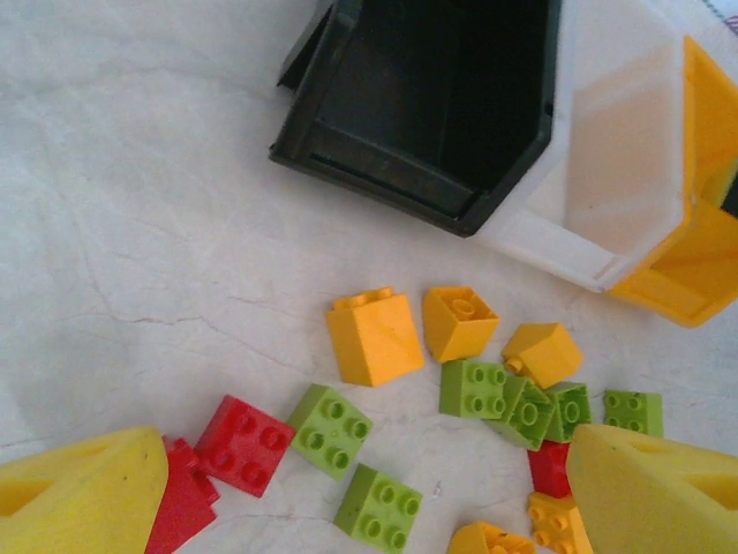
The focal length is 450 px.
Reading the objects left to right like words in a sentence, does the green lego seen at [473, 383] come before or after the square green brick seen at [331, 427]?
after
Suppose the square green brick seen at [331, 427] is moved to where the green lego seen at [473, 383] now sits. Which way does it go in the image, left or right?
right
